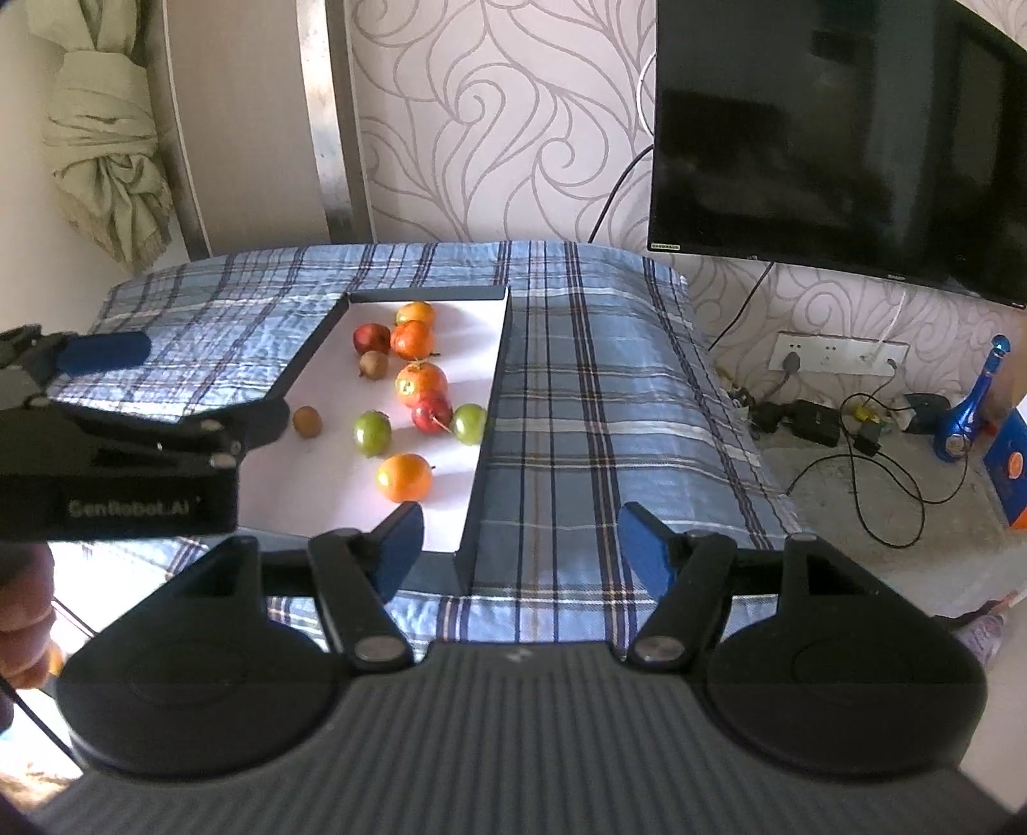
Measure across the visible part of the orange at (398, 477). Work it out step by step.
Actual size ≈ 3.4 cm
Endpoints: (376, 480), (431, 475)
Apparent size = √((431 − 376)² + (480 − 475)²) = 55 px
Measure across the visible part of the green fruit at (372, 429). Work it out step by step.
Actual size ≈ 3.1 cm
Endpoints: (372, 411), (372, 456)
Apparent size = 456 − 411 = 45 px
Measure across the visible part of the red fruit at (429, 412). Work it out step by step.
Actual size ≈ 2.7 cm
Endpoints: (414, 407), (451, 421)
Apparent size = √((451 − 414)² + (421 − 407)²) = 40 px
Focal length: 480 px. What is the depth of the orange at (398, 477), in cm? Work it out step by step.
Distance = focal length × actual size / apparent size = 480 × 3.4 / 55 = 29.7 cm
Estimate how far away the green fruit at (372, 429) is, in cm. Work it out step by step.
Distance = focal length × actual size / apparent size = 480 × 3.1 / 45 = 33.1 cm
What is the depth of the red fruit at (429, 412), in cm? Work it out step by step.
Distance = focal length × actual size / apparent size = 480 × 2.7 / 40 = 32.4 cm
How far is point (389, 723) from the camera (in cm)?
4.2
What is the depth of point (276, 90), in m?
0.557
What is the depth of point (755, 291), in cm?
75.3
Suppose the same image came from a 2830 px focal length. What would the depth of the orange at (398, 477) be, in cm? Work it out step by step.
Distance = focal length × actual size / apparent size = 2830 × 3.4 / 55 = 174.9 cm
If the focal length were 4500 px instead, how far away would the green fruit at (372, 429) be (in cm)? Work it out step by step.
Distance = focal length × actual size / apparent size = 4500 × 3.1 / 45 = 310.0 cm
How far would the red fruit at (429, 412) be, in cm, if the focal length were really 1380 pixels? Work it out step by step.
Distance = focal length × actual size / apparent size = 1380 × 2.7 / 40 = 93.2 cm
